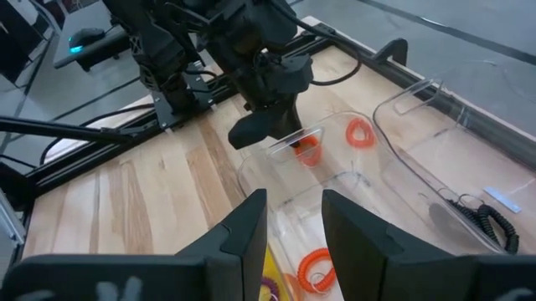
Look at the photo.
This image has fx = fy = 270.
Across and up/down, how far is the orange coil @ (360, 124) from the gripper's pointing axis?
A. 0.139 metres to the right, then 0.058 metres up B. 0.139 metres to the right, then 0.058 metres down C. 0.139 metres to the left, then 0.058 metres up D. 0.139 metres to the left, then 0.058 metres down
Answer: B
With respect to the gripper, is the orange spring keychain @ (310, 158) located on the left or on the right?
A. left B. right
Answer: B
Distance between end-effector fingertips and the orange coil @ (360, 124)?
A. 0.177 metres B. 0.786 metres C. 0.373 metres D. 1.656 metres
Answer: C
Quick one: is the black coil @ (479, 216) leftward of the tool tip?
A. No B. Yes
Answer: A
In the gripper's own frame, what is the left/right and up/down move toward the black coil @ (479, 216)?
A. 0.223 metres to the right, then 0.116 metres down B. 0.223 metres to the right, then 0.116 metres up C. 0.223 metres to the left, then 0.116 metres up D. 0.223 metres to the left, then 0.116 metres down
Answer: A
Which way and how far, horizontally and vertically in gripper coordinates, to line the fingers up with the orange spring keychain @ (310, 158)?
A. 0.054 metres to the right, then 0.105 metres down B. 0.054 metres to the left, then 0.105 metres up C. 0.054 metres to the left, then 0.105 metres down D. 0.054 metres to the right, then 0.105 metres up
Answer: A
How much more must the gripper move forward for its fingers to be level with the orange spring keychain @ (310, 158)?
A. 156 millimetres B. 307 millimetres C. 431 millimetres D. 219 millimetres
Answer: B
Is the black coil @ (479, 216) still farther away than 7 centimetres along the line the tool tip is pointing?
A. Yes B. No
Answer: A
